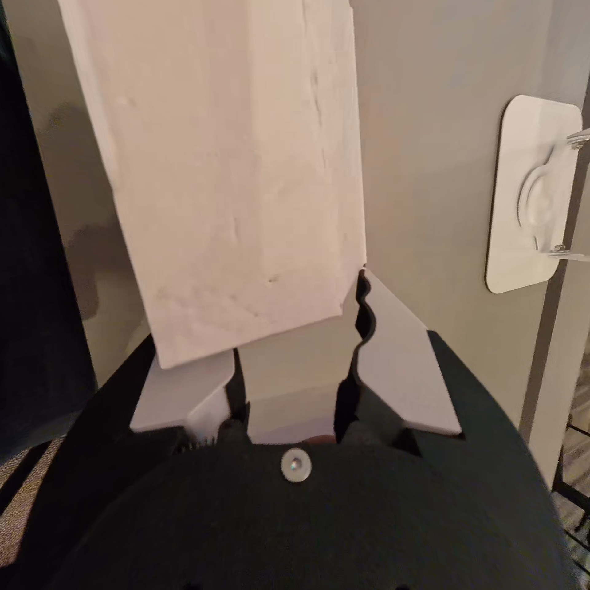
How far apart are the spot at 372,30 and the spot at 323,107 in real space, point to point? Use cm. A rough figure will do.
21 cm
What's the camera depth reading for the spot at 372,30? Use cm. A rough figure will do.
20 cm
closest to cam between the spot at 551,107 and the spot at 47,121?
the spot at 47,121
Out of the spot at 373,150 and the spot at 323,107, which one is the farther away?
the spot at 373,150
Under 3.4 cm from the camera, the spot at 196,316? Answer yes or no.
no
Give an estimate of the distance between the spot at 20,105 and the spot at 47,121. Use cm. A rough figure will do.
2 cm
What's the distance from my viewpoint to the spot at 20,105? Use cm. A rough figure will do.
14 cm
